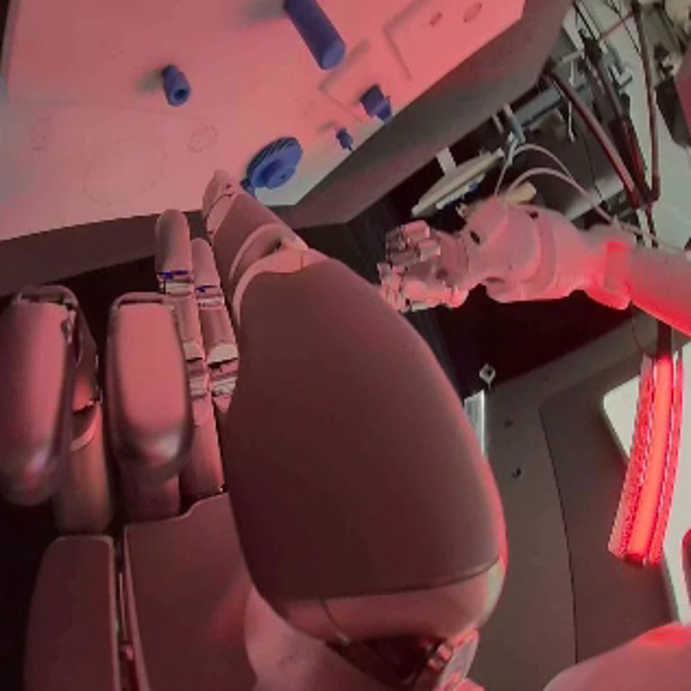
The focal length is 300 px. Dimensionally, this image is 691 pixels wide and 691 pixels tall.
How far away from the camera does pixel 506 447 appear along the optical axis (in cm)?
234.2

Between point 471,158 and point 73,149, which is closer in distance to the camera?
point 73,149

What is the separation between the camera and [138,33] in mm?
78

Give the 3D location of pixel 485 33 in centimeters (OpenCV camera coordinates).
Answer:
(18.1, -27.4, 24.8)

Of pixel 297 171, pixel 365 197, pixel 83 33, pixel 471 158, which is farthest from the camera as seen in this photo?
pixel 471 158

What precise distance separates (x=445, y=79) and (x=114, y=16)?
38.8 centimetres

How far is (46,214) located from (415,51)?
0.33m

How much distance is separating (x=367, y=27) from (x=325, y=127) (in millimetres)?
113

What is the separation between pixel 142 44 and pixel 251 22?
0.201 feet

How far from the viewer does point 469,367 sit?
2.96m

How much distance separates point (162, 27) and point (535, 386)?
3.18 m

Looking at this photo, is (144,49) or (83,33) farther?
(144,49)

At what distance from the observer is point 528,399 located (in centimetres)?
252.6

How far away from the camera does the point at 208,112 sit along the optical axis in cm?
15.5

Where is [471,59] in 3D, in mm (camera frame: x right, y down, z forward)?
(187, -291, 305)

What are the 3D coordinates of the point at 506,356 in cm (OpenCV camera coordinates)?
(164.7, 10.9, 281.9)

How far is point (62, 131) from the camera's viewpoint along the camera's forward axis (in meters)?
0.09

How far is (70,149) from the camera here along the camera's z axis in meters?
0.10

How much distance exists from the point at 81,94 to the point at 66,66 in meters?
0.02

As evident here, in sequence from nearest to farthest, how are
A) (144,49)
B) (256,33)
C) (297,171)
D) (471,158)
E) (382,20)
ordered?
(144,49) → (256,33) → (382,20) → (297,171) → (471,158)

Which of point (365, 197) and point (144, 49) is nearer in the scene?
point (144, 49)

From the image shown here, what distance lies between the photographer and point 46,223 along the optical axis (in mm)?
126

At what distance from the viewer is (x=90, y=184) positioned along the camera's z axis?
0.13 metres
